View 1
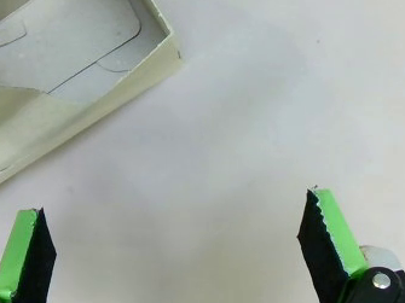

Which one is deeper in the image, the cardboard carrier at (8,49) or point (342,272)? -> cardboard carrier at (8,49)
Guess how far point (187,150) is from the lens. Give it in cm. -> 24.1
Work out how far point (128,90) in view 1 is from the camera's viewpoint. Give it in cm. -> 21.3
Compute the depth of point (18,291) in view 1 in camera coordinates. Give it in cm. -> 9.7
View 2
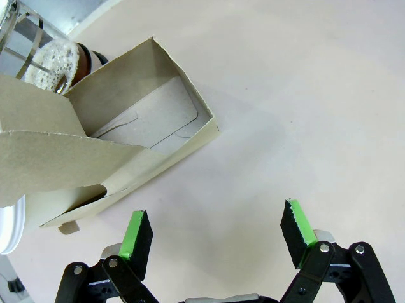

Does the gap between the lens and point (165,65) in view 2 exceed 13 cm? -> Yes
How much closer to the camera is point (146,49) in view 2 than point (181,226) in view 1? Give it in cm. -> 6.4
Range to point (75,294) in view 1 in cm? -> 24.7
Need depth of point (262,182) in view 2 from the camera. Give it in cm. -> 23.1
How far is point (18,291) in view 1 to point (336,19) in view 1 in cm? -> 21.3
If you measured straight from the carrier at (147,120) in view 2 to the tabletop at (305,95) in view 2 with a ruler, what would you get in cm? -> 17.9
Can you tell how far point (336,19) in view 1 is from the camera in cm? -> 23.4
